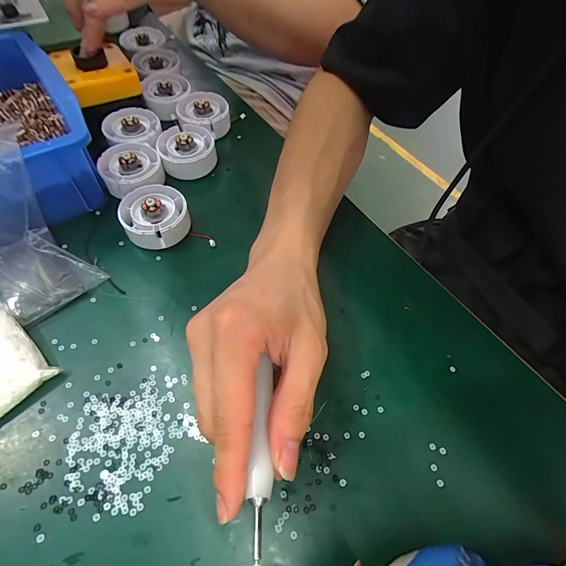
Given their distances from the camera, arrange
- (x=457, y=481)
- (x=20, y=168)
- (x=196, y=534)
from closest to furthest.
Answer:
1. (x=196, y=534)
2. (x=457, y=481)
3. (x=20, y=168)

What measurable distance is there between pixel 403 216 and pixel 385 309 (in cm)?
110.9

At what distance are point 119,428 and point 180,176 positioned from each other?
0.22 metres

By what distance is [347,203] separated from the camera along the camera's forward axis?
30.1cm

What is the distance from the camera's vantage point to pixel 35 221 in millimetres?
258

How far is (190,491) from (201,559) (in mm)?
33

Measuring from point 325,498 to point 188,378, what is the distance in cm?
11.3

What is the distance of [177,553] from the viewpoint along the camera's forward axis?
0.18m

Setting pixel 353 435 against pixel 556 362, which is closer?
pixel 353 435

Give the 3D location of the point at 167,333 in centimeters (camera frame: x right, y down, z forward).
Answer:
(-8.4, 3.7, 24.3)

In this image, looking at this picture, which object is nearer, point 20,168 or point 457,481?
point 457,481

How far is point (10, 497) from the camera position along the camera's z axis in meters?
0.19

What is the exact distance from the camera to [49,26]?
13.14 inches

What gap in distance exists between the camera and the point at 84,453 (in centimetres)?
20.1

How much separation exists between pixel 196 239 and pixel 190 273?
0.112 ft

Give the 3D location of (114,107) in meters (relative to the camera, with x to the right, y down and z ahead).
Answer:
(-0.167, -0.175, 0.333)

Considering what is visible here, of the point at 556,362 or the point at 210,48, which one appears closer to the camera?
the point at 556,362

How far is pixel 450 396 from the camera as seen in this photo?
23.1 centimetres

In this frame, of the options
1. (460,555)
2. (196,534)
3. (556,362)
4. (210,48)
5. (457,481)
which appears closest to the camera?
(460,555)

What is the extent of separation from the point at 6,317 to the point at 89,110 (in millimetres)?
214

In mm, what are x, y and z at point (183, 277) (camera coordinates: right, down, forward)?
(-80, -5, 270)

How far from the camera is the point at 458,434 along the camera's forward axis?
0.22m

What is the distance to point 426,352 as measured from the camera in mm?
249
